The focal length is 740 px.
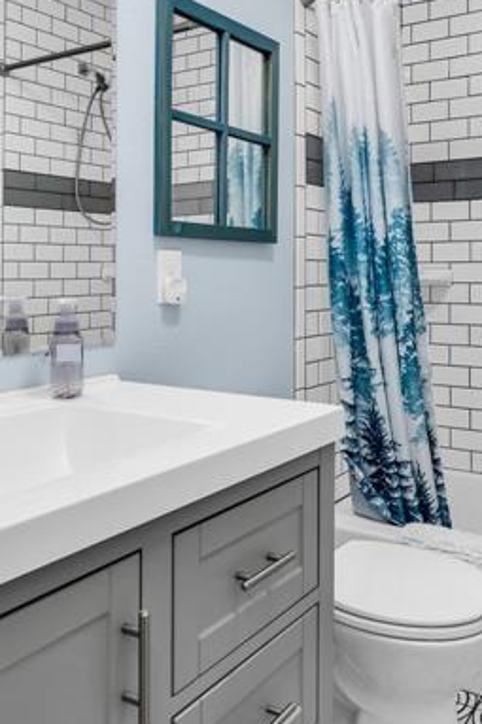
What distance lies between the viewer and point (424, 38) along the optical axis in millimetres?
2828

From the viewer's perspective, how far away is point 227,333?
2.04 metres

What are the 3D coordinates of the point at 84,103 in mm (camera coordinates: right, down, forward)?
(-337, -560, 1558)

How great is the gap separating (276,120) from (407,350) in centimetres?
82

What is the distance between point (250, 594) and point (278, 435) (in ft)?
0.79

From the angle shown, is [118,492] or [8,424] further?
[8,424]

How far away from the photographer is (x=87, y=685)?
3.11 feet

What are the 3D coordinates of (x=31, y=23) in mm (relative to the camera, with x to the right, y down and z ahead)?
(-418, -676, 1428)

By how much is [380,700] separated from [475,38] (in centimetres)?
230

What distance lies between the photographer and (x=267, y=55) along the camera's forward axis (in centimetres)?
210

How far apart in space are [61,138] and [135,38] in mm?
334

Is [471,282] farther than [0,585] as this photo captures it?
Yes

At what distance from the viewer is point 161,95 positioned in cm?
171

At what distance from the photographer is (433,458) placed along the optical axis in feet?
8.00

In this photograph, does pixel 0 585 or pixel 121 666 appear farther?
pixel 121 666

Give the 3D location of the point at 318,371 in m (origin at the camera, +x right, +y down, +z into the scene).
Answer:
(0.26, 0.02, 2.47)

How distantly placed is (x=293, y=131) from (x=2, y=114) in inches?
42.3

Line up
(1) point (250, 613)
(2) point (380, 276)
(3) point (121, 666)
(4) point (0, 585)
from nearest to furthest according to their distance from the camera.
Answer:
1. (4) point (0, 585)
2. (3) point (121, 666)
3. (1) point (250, 613)
4. (2) point (380, 276)

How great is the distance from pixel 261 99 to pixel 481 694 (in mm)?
1828

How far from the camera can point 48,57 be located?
57.7 inches

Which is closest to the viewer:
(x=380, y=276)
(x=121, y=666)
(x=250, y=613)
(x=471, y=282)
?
(x=121, y=666)

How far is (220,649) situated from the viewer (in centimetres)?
115

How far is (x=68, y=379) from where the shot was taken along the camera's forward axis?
5.00 feet
